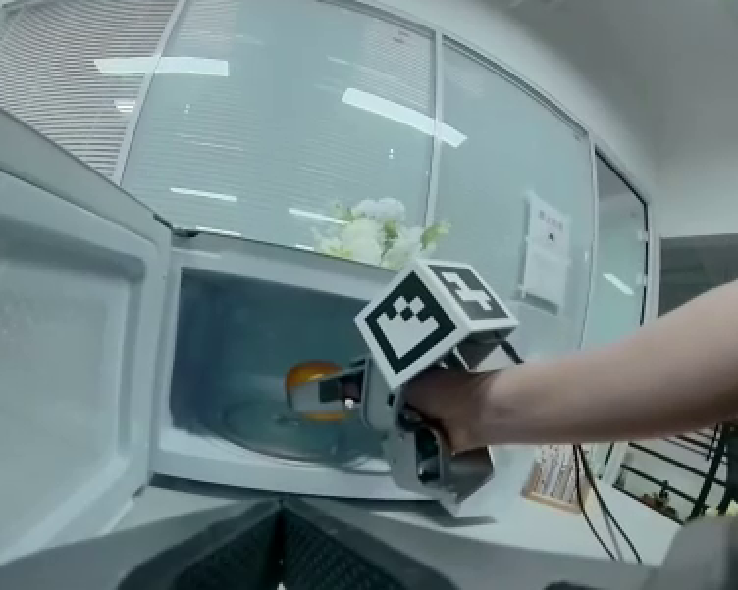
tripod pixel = not found
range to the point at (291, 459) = 10.4 in
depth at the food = 9.8 in
